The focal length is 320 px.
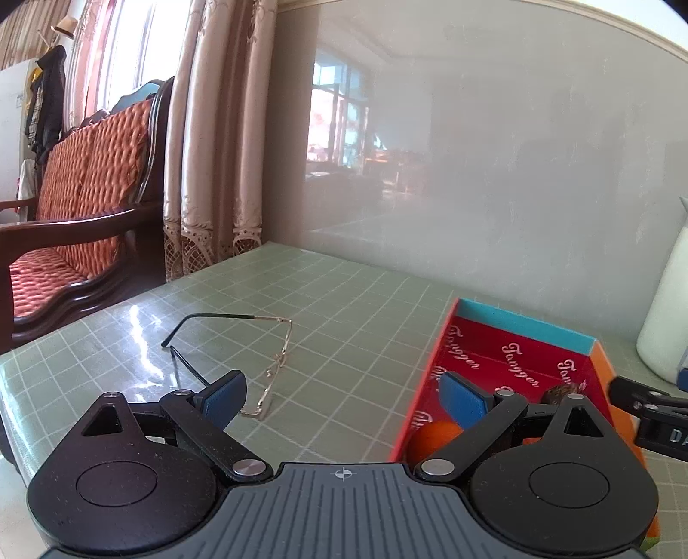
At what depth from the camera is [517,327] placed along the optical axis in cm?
28.5

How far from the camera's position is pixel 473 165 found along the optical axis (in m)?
0.437

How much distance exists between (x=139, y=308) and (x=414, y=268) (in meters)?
0.425

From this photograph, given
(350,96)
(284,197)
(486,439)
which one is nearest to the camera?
(486,439)

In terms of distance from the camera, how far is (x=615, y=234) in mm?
354

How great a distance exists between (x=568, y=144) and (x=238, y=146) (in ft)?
1.842

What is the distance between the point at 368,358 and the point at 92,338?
0.926 feet

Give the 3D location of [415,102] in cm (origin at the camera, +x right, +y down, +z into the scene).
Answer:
(11.6, -31.5, 44.2)

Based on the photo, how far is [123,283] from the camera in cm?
60.0

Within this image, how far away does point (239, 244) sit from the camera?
1.969 ft

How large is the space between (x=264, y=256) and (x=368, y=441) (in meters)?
0.382

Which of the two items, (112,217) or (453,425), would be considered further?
(112,217)

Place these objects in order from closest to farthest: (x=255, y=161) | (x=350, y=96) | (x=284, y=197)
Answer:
(x=350, y=96), (x=255, y=161), (x=284, y=197)

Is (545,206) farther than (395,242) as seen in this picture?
No

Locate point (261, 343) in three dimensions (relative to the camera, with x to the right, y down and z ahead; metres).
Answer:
(-0.078, 0.043, 0.294)

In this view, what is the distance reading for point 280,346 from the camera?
29.4 cm

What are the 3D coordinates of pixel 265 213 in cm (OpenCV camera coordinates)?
(-16.5, -17.8, 65.0)

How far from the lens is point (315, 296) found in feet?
1.311

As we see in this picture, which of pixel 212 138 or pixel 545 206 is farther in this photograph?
pixel 212 138

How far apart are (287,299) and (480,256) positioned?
30.9cm

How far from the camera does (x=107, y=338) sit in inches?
10.13

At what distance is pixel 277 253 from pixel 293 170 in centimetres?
18.2

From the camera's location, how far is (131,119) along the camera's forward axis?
58.7 cm
